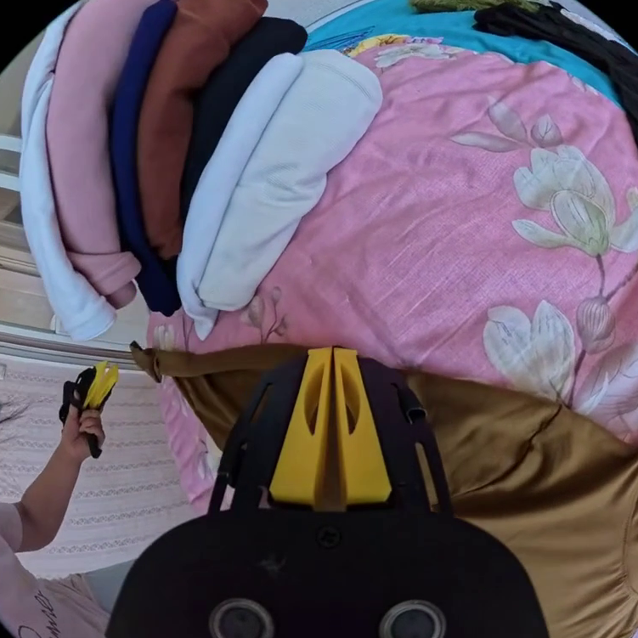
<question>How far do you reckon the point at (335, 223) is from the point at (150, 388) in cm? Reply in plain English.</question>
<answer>From the point at (335, 223) to the point at (150, 388) it is 184.9 centimetres.</answer>
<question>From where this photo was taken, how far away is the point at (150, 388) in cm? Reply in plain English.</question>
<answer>The point at (150, 388) appears at a camera distance of 145.0 centimetres.</answer>
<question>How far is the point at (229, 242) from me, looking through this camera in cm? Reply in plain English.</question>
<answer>From where the picture was taken, the point at (229, 242) is about 21.7 centimetres away.</answer>
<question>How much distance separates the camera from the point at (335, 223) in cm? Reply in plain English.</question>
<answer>From the viewpoint of this photo, the point at (335, 223) is 20.4 centimetres away.</answer>
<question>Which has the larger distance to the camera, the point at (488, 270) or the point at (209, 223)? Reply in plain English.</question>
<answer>In this photo, of the point at (488, 270) and the point at (209, 223), the more distant one is the point at (209, 223).</answer>
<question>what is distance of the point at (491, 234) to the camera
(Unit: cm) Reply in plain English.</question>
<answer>The depth of the point at (491, 234) is 12.7 centimetres.</answer>
